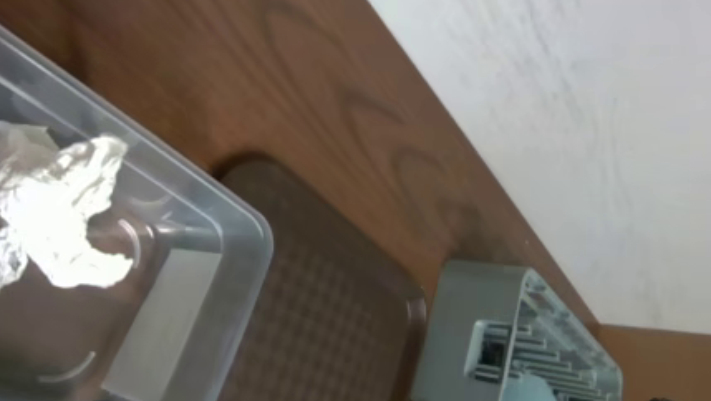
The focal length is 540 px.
What's the distance from my viewpoint to point column 315, row 376? Answer: 456 millimetres
Please report the distance between the lens and point column 251, row 91. Answer: 418 millimetres
How much distance separates the camera from point column 642, row 330? Answer: 1068 millimetres
Determine the additional camera distance of point column 231, row 85 over point column 113, row 42. Answer: 65 millimetres
